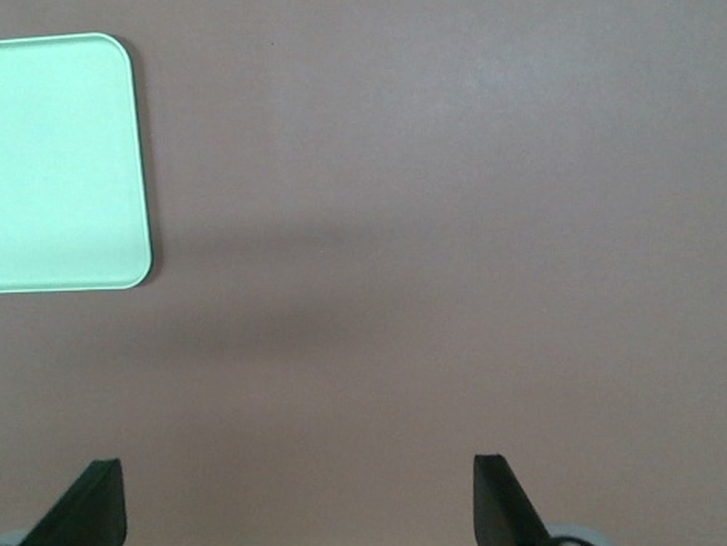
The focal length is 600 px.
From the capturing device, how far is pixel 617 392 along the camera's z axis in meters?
0.646

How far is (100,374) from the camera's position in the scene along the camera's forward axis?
2.190 feet

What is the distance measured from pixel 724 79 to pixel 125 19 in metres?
0.593

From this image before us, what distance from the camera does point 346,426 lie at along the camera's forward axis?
66.8 cm

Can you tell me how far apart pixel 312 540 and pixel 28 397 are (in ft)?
1.216

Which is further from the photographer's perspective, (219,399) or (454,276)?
(219,399)

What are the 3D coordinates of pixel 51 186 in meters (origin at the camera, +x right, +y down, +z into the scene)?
(-0.336, -0.093, 0.620)

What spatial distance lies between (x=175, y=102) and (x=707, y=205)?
1.793 feet

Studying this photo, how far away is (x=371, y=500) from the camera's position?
686 millimetres

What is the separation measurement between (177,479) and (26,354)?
225mm

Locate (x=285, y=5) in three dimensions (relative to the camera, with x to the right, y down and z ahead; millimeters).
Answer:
(-78, -265, 574)

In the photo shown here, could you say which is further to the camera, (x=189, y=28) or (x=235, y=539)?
(x=235, y=539)

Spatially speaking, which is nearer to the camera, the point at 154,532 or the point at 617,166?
the point at 617,166

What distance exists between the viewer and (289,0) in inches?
22.54

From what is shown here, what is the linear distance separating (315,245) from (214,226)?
110 millimetres

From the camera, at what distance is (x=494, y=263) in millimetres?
622

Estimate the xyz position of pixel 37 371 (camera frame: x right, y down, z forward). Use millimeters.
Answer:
(-375, 113, 670)

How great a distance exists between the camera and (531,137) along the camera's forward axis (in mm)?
592

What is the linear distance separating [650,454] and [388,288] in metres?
0.338

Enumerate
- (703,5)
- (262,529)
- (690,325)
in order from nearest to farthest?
(703,5) → (690,325) → (262,529)

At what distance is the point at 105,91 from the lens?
0.595m

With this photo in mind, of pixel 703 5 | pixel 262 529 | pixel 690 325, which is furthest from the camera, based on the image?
pixel 262 529

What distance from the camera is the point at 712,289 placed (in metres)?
0.618
